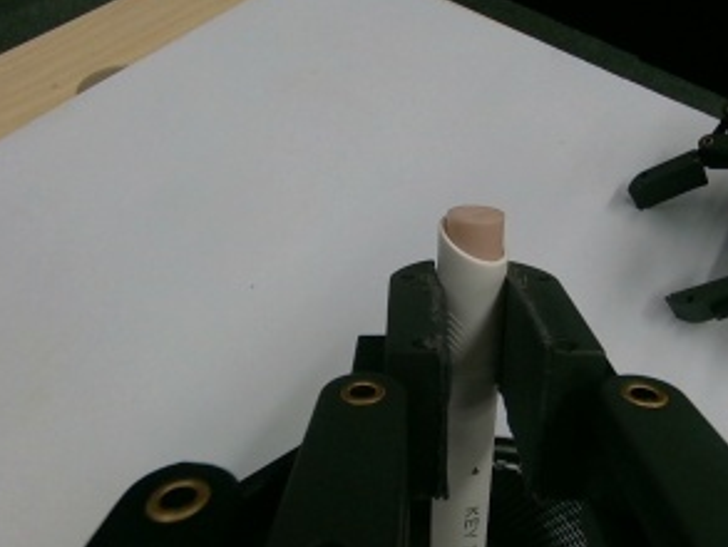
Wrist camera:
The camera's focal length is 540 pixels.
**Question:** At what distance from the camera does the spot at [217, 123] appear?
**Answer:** 0.334 m

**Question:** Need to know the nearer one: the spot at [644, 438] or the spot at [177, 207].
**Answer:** the spot at [644, 438]

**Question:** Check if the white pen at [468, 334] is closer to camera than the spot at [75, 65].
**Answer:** yes

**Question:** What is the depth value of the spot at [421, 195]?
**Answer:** 0.304 m

